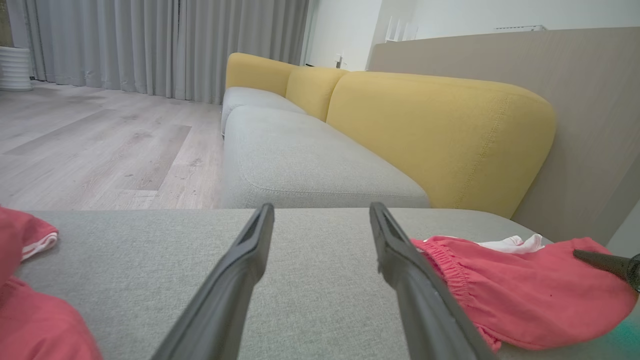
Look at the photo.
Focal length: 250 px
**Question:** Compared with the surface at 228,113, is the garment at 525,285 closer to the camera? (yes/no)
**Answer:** yes

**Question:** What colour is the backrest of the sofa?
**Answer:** Yellow

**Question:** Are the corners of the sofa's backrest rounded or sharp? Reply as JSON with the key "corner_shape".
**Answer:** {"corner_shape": "rounded"}

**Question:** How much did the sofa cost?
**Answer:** The photo doesn't show what the sofa cost, so I can't tell.

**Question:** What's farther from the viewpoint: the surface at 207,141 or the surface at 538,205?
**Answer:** The surface at 207,141 is the more distant one.

